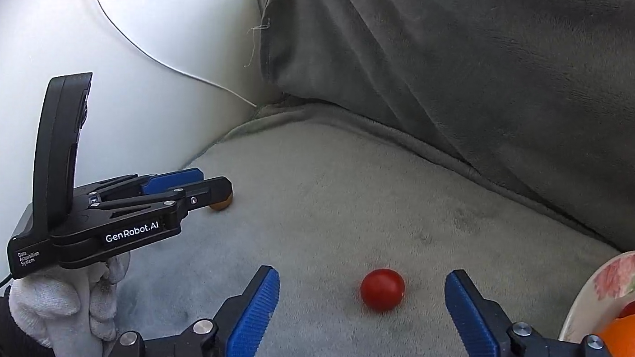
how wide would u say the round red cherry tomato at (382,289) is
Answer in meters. That'd be about 0.025m.
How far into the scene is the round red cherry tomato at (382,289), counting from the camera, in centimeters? Estimated at 14.6cm.
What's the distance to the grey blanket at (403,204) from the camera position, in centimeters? Estimated at 21.0cm.
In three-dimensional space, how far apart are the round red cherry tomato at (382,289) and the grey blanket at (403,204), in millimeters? roughly 81mm
